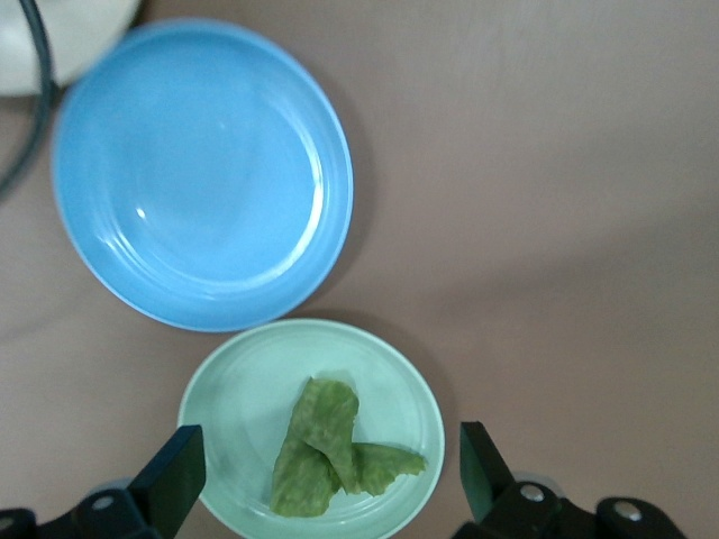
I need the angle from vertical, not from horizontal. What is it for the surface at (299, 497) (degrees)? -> ~76°.
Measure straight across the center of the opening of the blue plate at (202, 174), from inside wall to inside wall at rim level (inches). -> ~7.1 inches.
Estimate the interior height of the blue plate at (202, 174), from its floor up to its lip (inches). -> ~0.7 inches.
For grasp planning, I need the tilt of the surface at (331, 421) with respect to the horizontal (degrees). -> ~29°.
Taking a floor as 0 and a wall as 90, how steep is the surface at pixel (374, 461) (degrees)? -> ~40°.
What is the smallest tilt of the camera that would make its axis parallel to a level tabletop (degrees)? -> ~78°.
